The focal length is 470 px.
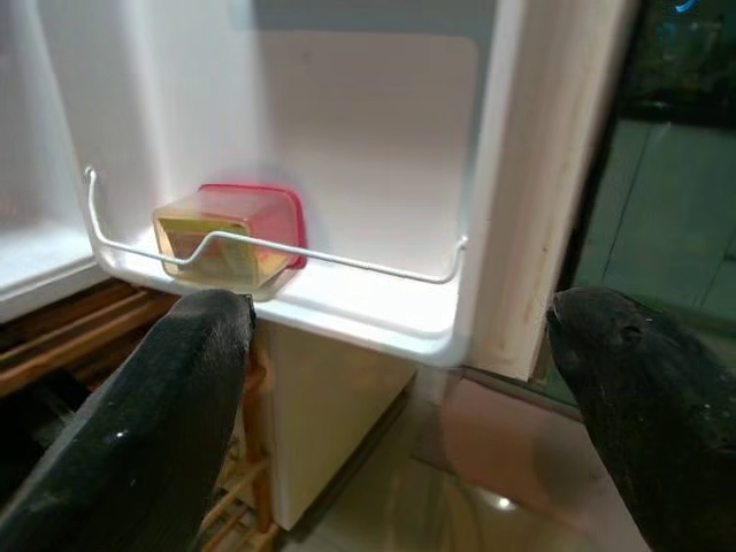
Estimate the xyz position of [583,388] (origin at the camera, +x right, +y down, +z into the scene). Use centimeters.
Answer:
(4.1, 2.2, 8.7)

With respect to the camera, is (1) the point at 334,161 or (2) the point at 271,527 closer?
(1) the point at 334,161

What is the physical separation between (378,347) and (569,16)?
209mm

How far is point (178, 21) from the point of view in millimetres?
336

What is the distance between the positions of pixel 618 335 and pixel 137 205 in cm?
40.9

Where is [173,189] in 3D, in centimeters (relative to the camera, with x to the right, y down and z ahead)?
(-17.2, -7.3, 40.5)

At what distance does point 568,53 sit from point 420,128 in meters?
0.10

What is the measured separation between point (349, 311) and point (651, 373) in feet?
0.85

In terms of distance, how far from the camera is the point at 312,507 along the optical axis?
0.96m

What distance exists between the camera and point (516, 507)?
961 mm

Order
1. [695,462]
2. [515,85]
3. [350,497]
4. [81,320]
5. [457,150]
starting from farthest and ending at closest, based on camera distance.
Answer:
[350,497]
[81,320]
[457,150]
[515,85]
[695,462]

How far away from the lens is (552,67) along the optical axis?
0.23m

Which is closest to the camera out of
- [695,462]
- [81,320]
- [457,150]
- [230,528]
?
[695,462]

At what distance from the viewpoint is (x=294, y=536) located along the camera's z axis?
36.02 inches

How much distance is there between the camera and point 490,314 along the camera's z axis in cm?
29.3

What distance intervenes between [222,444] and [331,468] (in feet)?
3.04

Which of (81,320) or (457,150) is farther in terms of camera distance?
(81,320)

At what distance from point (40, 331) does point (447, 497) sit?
838 mm

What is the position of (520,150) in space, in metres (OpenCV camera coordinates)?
(0.079, -0.064, 0.240)

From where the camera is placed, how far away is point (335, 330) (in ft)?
1.01

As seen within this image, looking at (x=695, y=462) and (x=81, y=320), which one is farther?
(x=81, y=320)

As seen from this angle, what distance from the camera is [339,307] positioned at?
1.062 feet

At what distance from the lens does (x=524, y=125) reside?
0.768 ft
